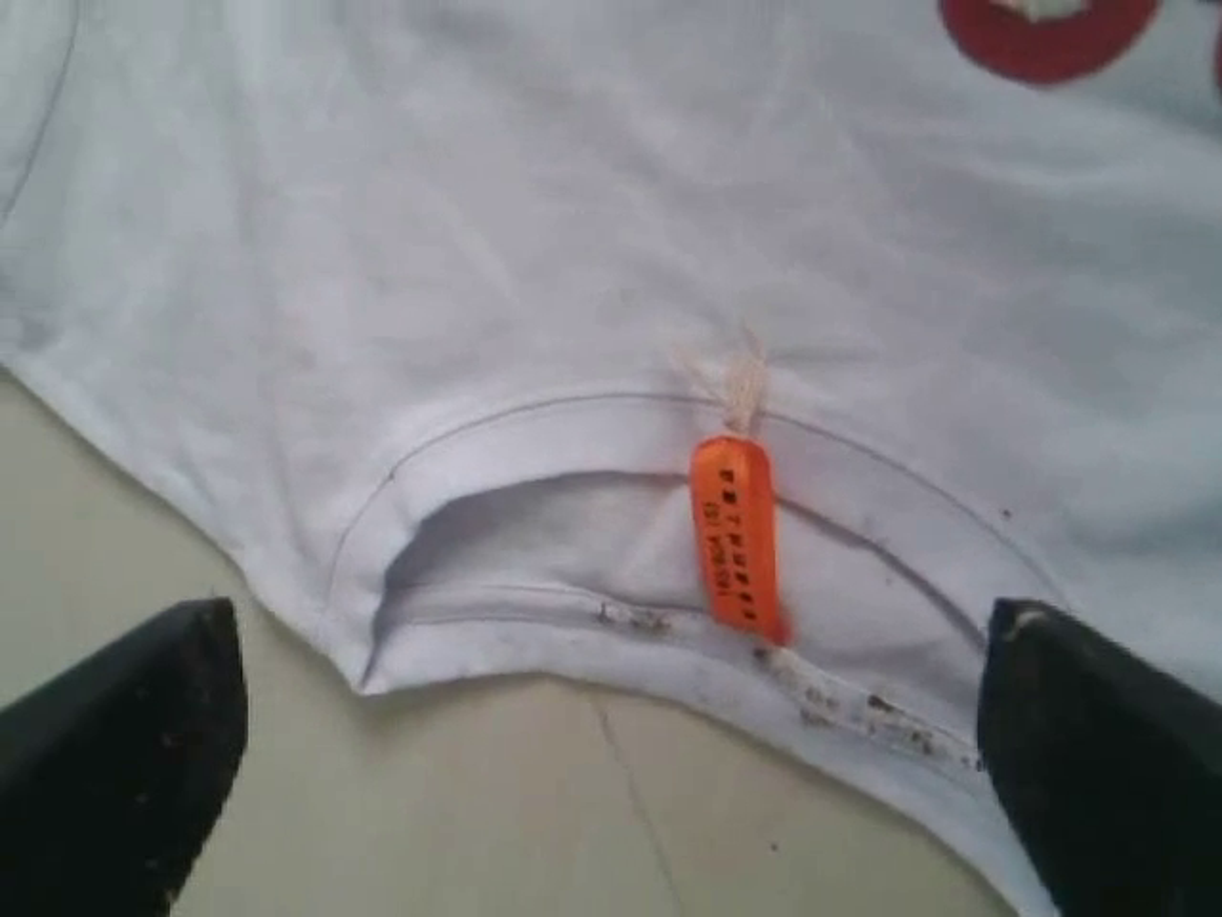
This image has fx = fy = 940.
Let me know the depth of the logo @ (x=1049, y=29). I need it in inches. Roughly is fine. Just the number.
7
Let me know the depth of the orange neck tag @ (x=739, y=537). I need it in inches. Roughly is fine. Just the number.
8
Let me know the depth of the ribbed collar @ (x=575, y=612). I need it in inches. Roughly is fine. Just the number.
9
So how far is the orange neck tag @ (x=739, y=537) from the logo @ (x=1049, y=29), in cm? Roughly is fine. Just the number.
12
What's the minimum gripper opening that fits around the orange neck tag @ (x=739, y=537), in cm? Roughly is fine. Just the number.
2
